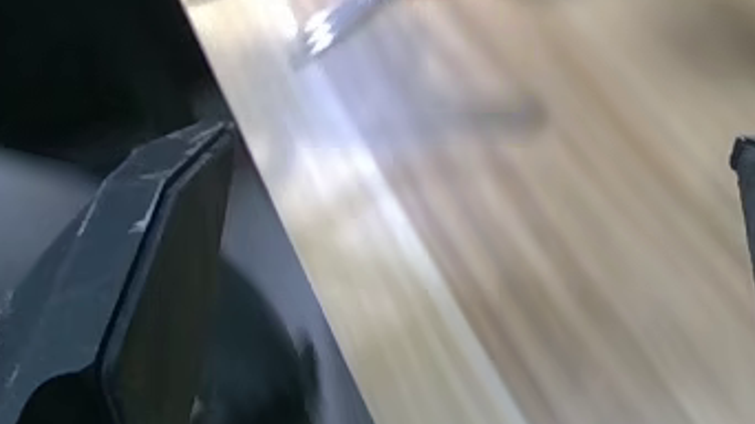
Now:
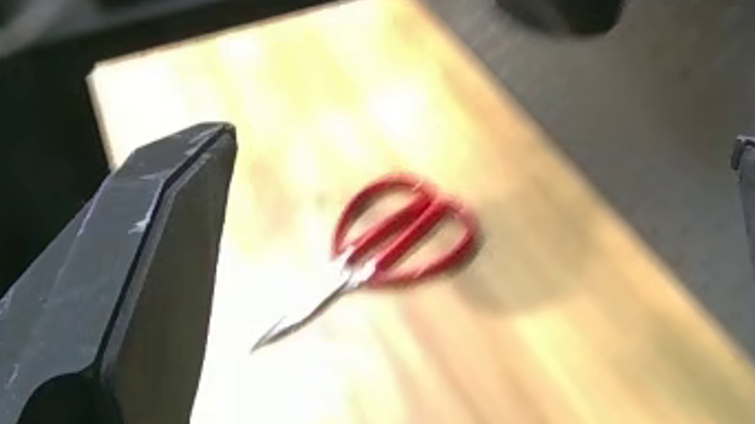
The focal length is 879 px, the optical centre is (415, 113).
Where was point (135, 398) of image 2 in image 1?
on the gripper
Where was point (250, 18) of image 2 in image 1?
out of view
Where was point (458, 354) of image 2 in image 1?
[505, 37]
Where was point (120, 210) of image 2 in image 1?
on the gripper
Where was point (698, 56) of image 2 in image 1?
out of view
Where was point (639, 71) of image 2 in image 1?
out of view
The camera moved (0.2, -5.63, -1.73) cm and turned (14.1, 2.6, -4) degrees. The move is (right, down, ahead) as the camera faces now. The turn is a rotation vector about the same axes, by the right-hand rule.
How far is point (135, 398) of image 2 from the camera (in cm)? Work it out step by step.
Same point in image 1: it moves with the camera, so can't triangulate
Depth ≈ 8.4 cm
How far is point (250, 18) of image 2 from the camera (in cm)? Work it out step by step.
Same point in image 1: out of view, so can't triangulate
Depth ≈ 106.5 cm
